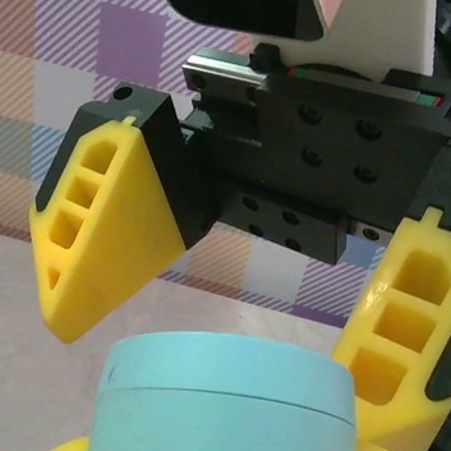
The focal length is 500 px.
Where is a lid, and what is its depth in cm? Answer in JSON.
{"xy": [230, 364], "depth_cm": 6.2}
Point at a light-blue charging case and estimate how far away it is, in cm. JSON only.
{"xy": [225, 435], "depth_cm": 5.8}
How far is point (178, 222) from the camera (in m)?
0.174
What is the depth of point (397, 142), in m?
0.123
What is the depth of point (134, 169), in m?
0.145
